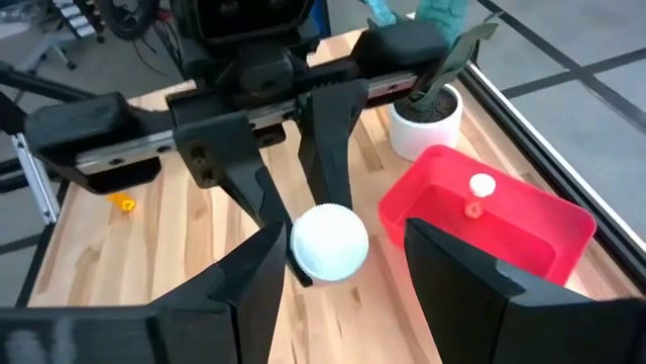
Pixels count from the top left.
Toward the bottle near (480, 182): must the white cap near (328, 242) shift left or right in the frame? Right
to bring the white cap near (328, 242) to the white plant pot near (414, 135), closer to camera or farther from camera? Farther
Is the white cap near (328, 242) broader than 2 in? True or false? False
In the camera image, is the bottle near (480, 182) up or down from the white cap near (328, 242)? Up
